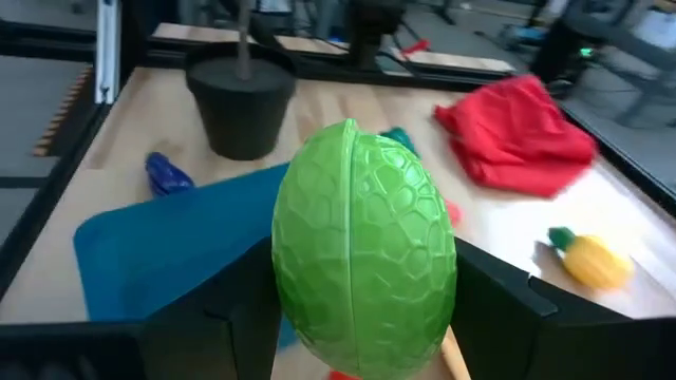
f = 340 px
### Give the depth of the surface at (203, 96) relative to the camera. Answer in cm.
32.9 centimetres

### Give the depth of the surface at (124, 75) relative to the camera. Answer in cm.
48.0 centimetres

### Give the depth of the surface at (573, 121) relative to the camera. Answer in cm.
60.0 centimetres

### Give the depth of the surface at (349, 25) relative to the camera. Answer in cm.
55.8 centimetres

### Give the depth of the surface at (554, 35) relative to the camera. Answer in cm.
303.5 centimetres

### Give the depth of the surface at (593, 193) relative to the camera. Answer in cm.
46.5 centimetres

